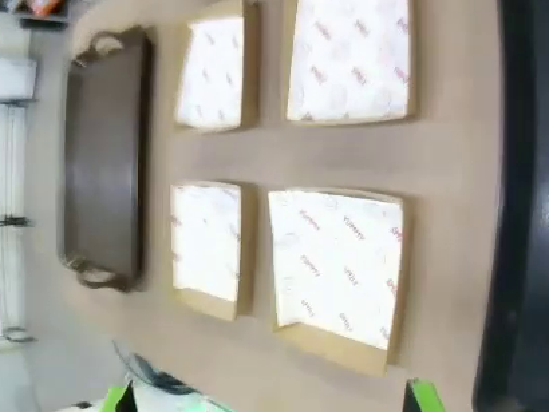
Give me the range from the camera to the spot at pixel <240, 332>. Give it in feet.
=> 1.7
Check which of the spot at pixel <462, 226> and the spot at pixel <42, 217> is farther from the camera.
=> spot at pixel <42, 217>
Does the gap between the lens and the spot at pixel <105, 359> exceed 20 feet? Write 1 for yes and 0 for no.
=> 0
How distant is the spot at pixel <19, 83> from the spot at pixel <240, 332>, in feet?
=> 13.1
